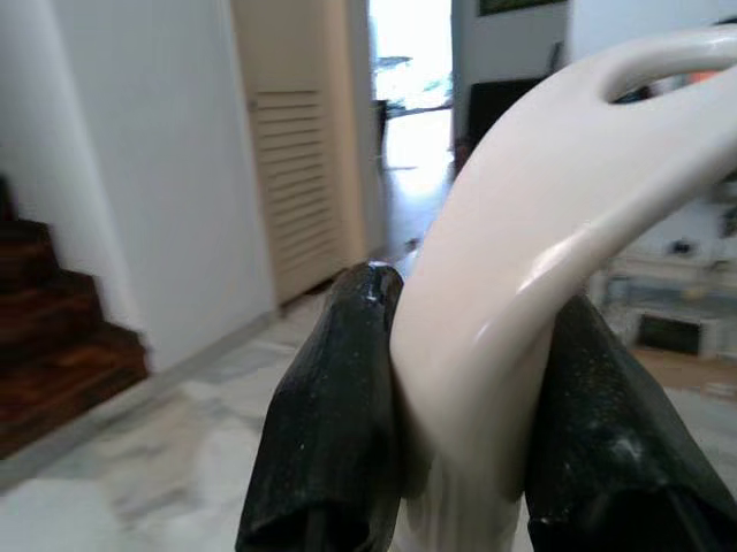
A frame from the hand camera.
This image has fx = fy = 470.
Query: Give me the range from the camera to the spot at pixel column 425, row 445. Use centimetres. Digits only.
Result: 6.3
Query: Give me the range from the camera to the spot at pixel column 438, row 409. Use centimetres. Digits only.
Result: 5.9
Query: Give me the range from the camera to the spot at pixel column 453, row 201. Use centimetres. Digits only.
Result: 6.5
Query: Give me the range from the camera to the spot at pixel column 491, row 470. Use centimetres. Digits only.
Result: 6.3
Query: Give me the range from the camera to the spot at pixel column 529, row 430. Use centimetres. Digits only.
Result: 6.2
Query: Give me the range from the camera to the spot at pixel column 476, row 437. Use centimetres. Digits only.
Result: 6.0
